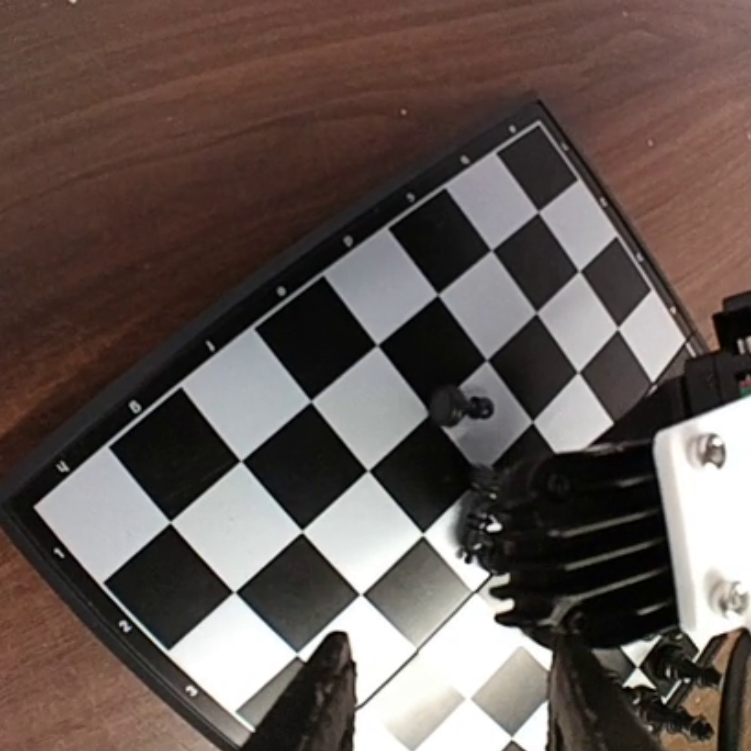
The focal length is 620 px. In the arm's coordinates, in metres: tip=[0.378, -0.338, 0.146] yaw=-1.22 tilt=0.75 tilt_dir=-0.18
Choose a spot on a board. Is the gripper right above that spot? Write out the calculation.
Board: at (254, 498)
Going straight down, the gripper lands at: (305, 560)
Gap right in the picture ≈ -0.018 m
Gap up in the picture ≈ 0.021 m
Picture right, in the arm's axes = (cos(yaw), sin(yaw)) = (cos(-1.22), sin(-1.22)) = (0.344, -0.939)
Picture up, in the arm's axes = (-sin(yaw), cos(yaw)) = (0.939, 0.344)
Move = gap right * picture right + gap up * picture up = -0.018 * (0.344, -0.939) + 0.021 * (0.939, 0.344) = (0.014, 0.024) m
Goal = tip + move = (0.378, -0.338) + (0.014, 0.024) = (0.392, -0.314) m
Distance to move = sqrt(0.014^2 + 0.024^2) = 0.028 m
Lined up (within 0.02 m)? 0.028 >= 0.02, so no
